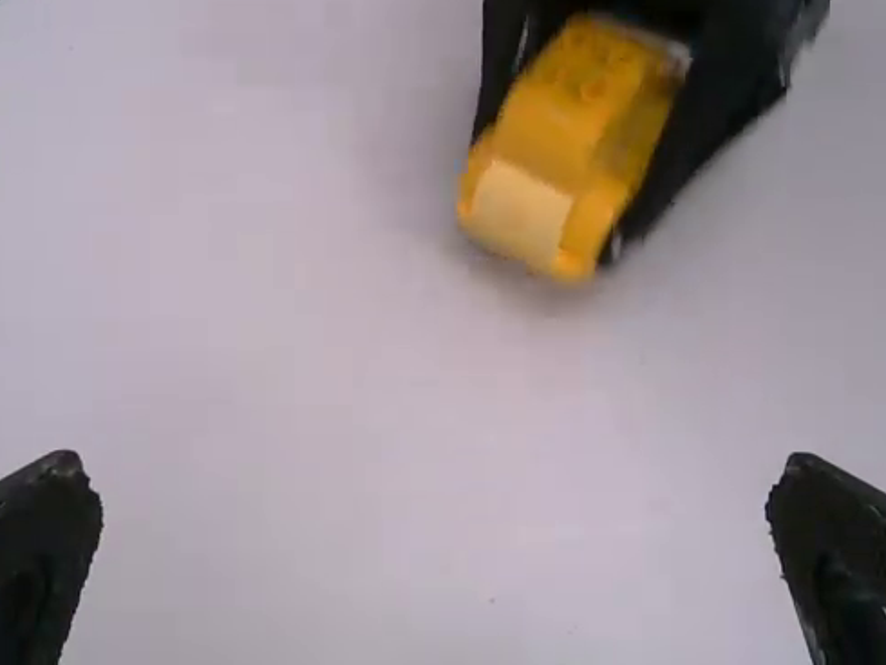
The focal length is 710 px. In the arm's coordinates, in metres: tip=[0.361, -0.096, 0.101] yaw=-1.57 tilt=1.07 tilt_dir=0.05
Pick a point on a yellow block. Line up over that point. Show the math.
Yellow block: pixel (557, 168)
Going straight down, the gripper lands at: (468, 619)
Error right in the image ~ 0.034 m
Error up in the image ~ 0.119 m
Image right, in the arm's axes = (cos(yaw), sin(yaw)) = (cos(-1.57), sin(-1.57)) = (0.001, -1.000)
Image up, in the arm's axes = (-sin(yaw), cos(yaw)) = (1.000, 0.001)
Move = error right * image right + error up * image up = 0.034 * (0.001, -1.000) + 0.119 * (1.000, 0.001) = (0.119, -0.034) m
New position = tip + move = (0.361, -0.096) + (0.119, -0.034) = (0.480, -0.130) m
Distance to move = sqrt(0.119**2 + (-0.034)**2) = 0.124 m
Lined up to begin with (within 0.02 m)? 0.124 >= 0.02, so no
